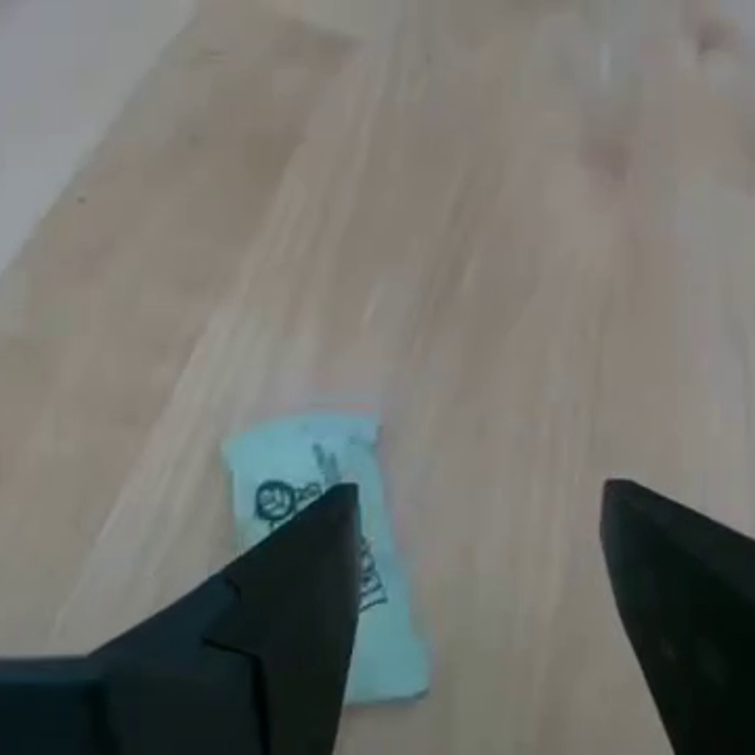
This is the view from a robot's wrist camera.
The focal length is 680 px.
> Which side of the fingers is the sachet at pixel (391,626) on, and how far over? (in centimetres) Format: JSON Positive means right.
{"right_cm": -1.5}
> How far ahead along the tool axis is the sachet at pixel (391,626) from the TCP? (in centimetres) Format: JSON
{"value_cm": 0.7}
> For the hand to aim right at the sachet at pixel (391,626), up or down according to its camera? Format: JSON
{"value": "down"}
